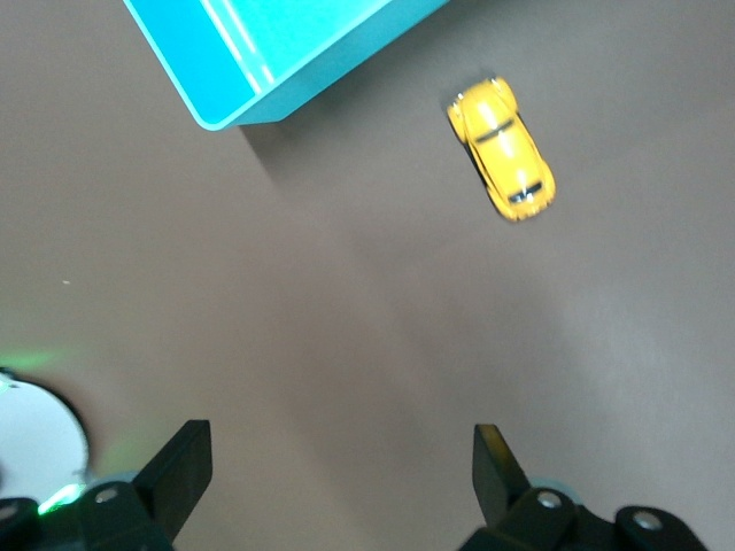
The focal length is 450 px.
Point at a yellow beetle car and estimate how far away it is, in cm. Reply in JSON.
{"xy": [486, 119], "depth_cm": 31.4}
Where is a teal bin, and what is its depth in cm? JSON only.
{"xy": [246, 62], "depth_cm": 36.9}
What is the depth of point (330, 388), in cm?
44.1
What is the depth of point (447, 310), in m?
0.40
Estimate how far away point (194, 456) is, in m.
0.14
